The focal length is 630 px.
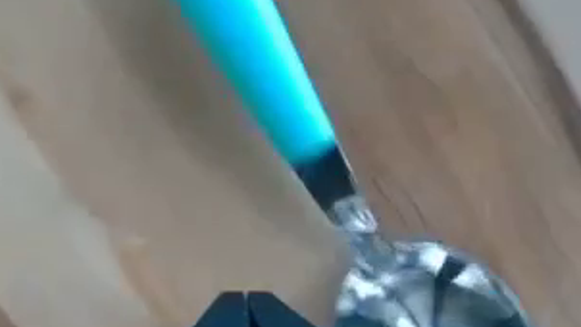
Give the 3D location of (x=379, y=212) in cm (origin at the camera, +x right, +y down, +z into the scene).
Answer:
(1.7, 1.0, 13.0)

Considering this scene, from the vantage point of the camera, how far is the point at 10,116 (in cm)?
12.6

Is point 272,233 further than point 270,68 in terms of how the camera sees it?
Yes

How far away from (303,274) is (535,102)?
0.182 feet

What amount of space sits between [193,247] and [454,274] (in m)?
0.054

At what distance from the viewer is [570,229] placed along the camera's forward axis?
0.129 metres

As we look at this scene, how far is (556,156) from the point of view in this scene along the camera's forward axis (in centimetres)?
12.4

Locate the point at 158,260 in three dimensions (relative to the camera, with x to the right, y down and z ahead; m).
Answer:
(-0.030, 0.022, 0.137)

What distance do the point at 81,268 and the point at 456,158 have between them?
84mm

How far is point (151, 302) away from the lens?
141 millimetres

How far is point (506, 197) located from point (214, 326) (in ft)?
0.220

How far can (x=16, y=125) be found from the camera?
0.127m

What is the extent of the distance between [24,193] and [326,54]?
0.072 metres

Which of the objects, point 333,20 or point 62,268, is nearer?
point 333,20

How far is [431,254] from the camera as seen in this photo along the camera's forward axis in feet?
0.425

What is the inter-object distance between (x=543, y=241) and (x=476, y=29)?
0.044 m

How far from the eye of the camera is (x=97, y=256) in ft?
0.451

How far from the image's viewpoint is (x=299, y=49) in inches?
4.67

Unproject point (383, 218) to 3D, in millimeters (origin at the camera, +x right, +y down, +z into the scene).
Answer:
(18, 11, 130)

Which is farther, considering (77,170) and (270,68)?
(77,170)

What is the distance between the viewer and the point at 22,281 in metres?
0.141
